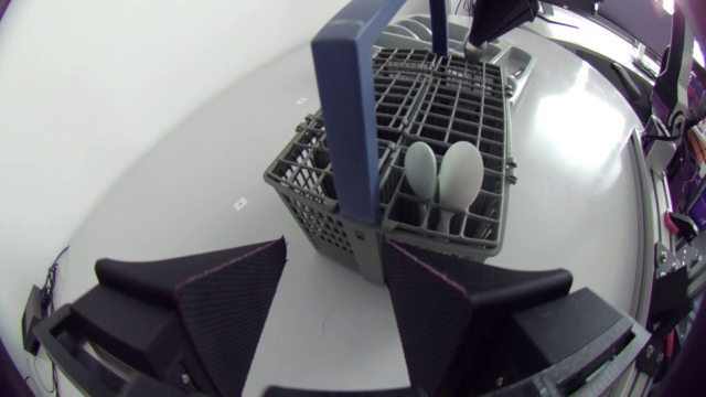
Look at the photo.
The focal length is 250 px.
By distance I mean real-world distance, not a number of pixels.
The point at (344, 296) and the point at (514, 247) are 18 cm apart.
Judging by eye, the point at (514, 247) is 20 cm from the camera.
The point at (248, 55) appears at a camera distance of 58 cm.
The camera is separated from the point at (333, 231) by 16 cm.
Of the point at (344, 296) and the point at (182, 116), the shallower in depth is the point at (344, 296).
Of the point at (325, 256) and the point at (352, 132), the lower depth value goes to the point at (352, 132).
